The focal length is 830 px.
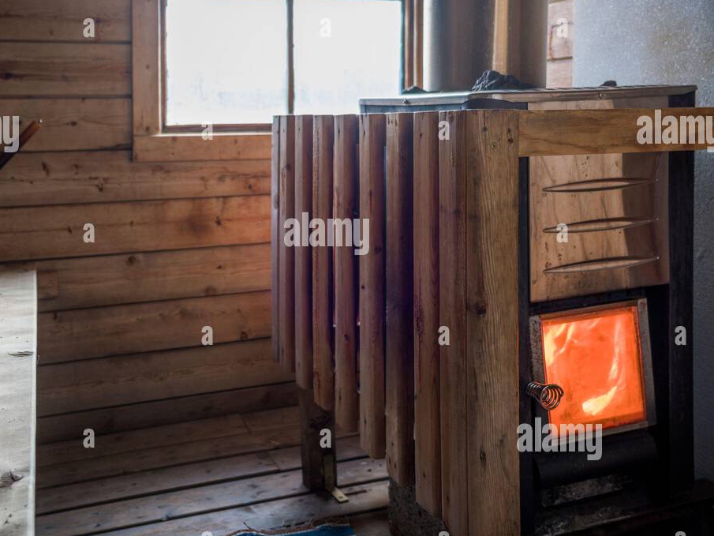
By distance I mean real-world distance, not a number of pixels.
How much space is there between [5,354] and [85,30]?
56.7 inches

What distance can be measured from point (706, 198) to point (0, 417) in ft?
5.72

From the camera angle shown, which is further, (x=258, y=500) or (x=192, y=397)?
(x=192, y=397)

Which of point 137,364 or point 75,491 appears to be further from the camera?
point 137,364

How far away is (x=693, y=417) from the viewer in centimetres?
197

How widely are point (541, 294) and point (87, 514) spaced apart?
151 centimetres

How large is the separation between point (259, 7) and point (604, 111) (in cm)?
189

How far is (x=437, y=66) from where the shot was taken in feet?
7.54

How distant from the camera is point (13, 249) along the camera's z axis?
2759 millimetres

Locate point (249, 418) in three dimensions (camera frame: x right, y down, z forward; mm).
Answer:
(-406, 570, 3136)

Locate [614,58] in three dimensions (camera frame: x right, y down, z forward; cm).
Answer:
(76, -62, 248)

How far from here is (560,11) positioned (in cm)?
276

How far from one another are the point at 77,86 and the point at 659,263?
6.44 feet

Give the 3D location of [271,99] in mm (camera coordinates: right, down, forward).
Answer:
(-329, -642, 3180)

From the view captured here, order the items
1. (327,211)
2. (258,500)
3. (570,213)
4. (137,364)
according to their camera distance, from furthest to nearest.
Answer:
1. (137,364)
2. (258,500)
3. (327,211)
4. (570,213)

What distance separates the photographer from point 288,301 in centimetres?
247

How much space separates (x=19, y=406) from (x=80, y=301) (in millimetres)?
1541

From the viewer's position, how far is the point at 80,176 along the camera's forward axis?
282cm

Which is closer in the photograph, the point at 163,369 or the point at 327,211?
the point at 327,211

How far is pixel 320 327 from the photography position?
2.18 m

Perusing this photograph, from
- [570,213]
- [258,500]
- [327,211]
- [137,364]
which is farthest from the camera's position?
[137,364]

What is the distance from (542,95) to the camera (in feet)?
5.39

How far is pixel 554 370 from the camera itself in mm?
1709
